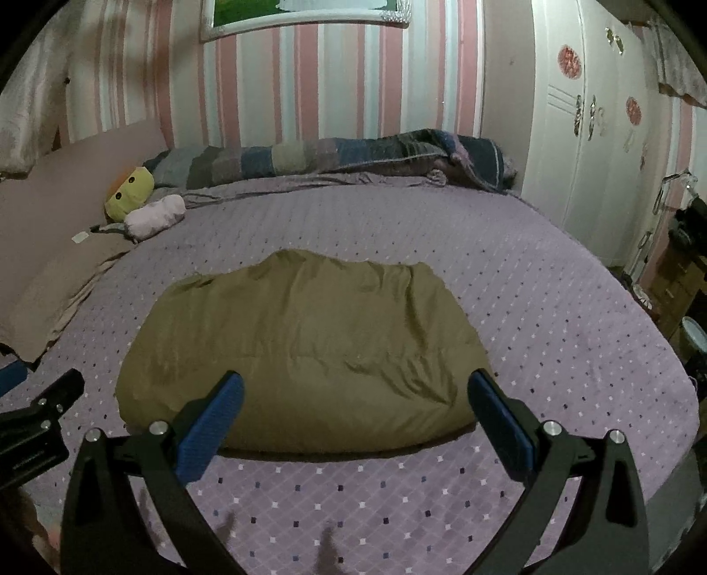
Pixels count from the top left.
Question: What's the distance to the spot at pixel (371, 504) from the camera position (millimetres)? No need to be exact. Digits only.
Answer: 247

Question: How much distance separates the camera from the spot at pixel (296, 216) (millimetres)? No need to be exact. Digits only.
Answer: 927

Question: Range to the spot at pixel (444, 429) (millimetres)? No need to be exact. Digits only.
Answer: 297

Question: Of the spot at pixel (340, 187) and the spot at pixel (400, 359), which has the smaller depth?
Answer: spot at pixel (400, 359)

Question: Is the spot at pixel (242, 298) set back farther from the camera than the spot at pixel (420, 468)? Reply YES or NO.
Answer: YES

